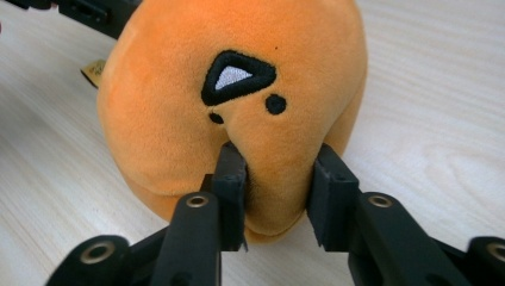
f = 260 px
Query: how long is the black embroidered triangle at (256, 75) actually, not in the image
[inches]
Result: Based on the photo, the length of the black embroidered triangle at (256, 75) is estimated at 0.7 inches.
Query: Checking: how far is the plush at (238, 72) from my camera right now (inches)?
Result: Along the camera's viewing axis, the plush at (238, 72) is 3.0 inches out.
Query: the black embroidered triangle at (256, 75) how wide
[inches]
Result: The span of the black embroidered triangle at (256, 75) from edge to edge is 0.5 inches.
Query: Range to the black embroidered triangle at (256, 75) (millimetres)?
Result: From the lens, the black embroidered triangle at (256, 75) is about 75 millimetres away.
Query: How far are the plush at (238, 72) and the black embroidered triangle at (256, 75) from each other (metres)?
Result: The distance of the plush at (238, 72) from the black embroidered triangle at (256, 75) is about 0.005 metres.
